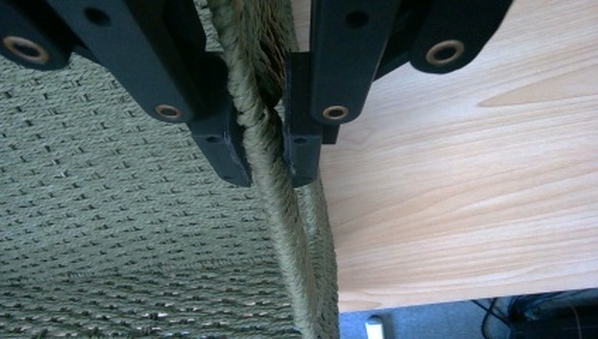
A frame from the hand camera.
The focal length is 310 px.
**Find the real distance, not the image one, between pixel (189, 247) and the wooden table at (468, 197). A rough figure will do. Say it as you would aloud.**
Twenty-two centimetres.

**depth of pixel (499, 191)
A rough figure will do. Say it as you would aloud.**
Twenty-two centimetres.

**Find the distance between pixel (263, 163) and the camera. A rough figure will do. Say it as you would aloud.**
Nine centimetres.

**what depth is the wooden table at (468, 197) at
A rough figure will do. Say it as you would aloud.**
Twenty-two centimetres.

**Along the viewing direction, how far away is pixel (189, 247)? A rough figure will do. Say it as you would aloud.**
Twenty-five centimetres.

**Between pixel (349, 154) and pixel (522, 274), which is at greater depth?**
Pixel (522, 274).

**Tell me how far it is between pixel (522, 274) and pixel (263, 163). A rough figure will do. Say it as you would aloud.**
Twenty-nine centimetres.

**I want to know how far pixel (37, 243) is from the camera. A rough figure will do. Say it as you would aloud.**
Twenty-six centimetres.

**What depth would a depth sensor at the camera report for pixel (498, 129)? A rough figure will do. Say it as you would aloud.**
Nineteen centimetres.

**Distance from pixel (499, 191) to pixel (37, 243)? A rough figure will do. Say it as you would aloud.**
Thirty-seven centimetres.

